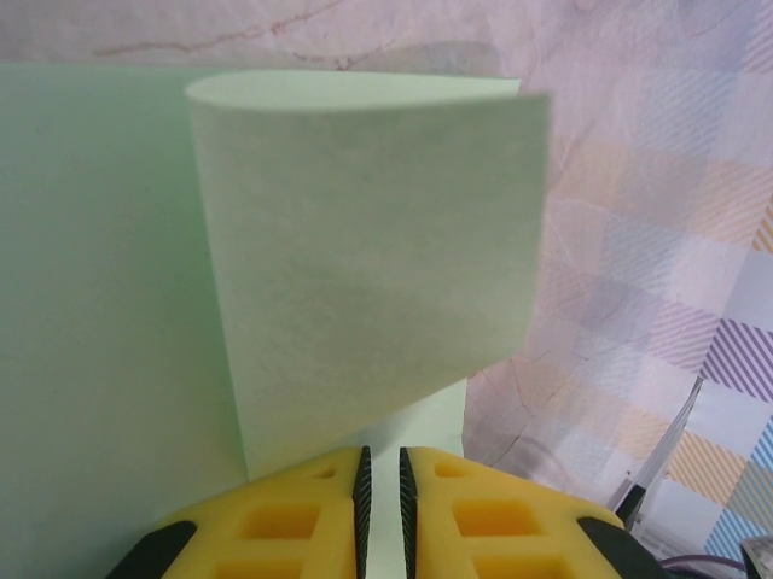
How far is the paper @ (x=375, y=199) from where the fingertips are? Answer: Around 5.4 cm
